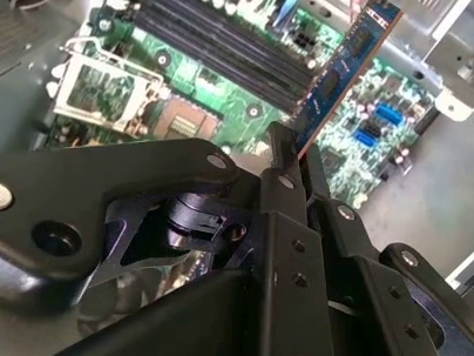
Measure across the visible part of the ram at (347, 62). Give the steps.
Real span ≈ 5.1 cm
Opposite edges: (295, 142), (388, 3)
Apparent span = √((388 - 295)² + (142 - 3)²) = 167 px
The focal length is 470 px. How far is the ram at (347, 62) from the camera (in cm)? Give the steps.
Depth = focal length · real span / apparent span = 470 · 5.1 / 167 = 14.4 cm
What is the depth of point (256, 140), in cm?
35.8
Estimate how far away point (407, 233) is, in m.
0.322
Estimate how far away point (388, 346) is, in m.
0.076
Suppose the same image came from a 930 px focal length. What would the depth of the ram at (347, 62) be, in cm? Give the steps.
Depth = focal length · real span / apparent span = 930 · 5.1 / 167 = 28.4 cm
